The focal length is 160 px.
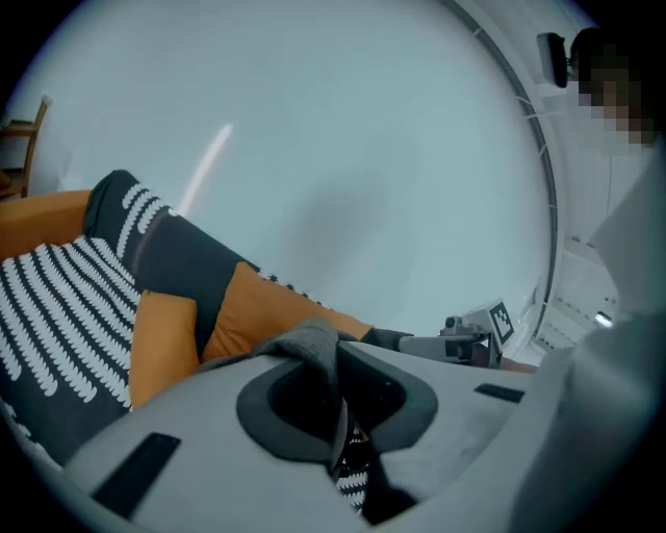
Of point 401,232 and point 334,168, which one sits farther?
point 401,232

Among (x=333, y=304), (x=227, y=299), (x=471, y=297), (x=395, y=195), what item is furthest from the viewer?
(x=471, y=297)

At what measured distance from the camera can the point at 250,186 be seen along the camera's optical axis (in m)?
0.44

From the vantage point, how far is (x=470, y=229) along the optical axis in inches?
26.09

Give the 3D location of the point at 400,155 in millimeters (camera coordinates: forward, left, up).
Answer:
(482, -247, 403)

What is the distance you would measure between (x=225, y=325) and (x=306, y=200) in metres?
0.44

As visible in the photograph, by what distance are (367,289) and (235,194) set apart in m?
0.61

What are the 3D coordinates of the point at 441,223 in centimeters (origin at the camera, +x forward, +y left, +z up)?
(61.2, -49.0, 18.9)

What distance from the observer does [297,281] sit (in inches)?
22.63

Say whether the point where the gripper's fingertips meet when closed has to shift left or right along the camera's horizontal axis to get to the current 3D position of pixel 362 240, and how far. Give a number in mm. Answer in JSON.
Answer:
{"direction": "right", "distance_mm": 102}

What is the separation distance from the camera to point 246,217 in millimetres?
468

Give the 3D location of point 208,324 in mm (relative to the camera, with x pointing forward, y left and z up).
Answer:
(418, 407, -194)

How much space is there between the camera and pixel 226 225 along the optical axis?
18.17 inches

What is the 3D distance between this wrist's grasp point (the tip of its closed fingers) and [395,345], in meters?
0.10

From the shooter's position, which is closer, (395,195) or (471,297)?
(395,195)

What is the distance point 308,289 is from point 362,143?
1.852 feet

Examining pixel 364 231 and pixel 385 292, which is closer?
pixel 364 231

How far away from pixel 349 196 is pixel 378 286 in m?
0.39

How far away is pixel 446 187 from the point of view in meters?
0.56

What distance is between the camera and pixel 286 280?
563mm

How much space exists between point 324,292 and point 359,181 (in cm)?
42.7

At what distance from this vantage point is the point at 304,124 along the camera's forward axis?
0.40 m

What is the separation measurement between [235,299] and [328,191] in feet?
1.41

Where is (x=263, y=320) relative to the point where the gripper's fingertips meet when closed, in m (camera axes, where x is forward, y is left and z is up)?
(0.278, 0.193, -0.094)

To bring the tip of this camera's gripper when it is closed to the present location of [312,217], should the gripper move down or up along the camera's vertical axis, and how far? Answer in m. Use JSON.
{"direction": "up", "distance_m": 0.215}

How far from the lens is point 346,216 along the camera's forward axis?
20.85 inches

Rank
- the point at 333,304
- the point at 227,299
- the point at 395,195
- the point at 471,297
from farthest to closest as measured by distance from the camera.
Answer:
the point at 471,297 > the point at 333,304 > the point at 395,195 > the point at 227,299
